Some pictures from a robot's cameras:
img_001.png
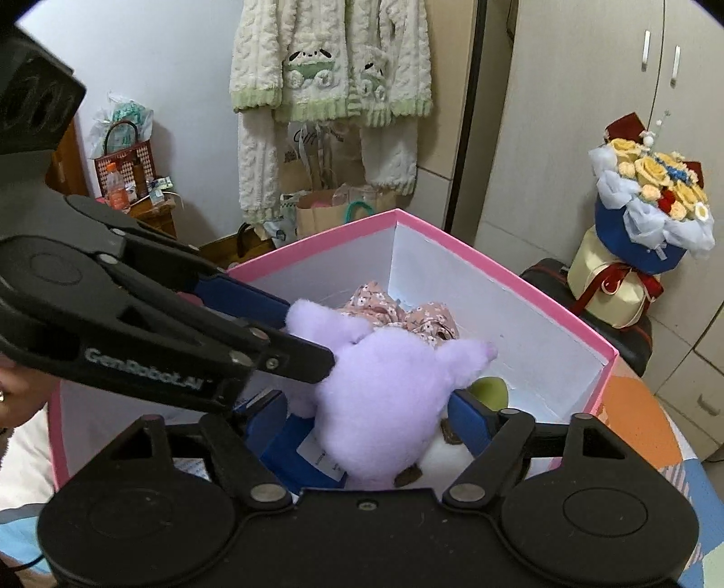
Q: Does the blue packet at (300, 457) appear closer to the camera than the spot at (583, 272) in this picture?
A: Yes
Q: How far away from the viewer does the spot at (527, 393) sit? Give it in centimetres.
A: 23.6 cm
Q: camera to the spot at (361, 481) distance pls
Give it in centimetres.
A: 15.3 cm
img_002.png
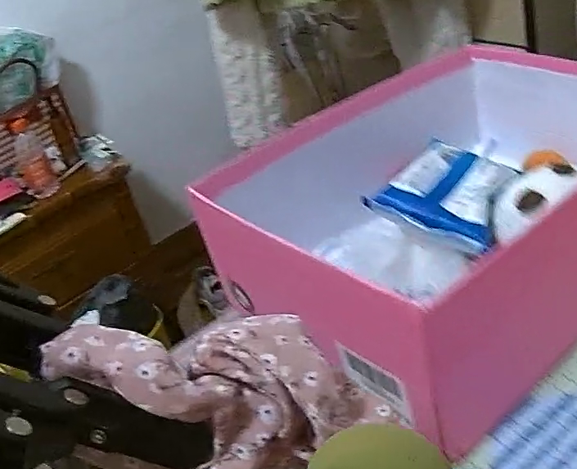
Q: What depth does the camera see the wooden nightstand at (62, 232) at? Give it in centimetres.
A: 124.0 cm
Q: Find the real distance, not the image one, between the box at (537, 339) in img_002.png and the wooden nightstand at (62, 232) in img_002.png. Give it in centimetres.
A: 112.5 cm
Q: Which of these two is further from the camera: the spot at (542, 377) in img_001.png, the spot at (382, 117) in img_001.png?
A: The spot at (382, 117) in img_001.png
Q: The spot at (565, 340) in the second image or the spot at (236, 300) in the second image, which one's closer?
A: The spot at (565, 340) in the second image
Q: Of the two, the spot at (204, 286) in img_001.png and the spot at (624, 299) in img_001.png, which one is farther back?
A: The spot at (624, 299) in img_001.png
